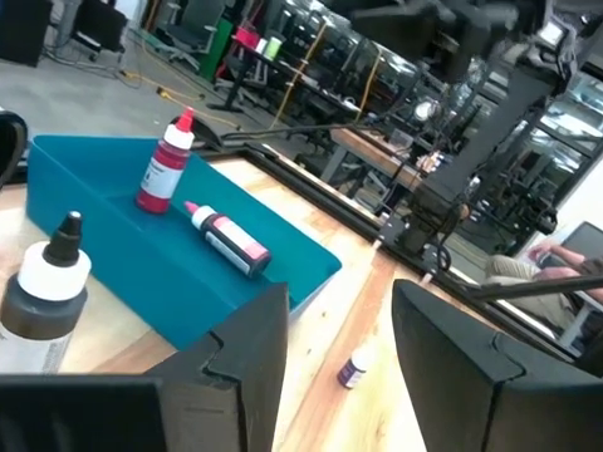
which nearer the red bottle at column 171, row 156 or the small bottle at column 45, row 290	the small bottle
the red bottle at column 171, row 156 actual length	121 millimeters
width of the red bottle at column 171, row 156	33 millimeters
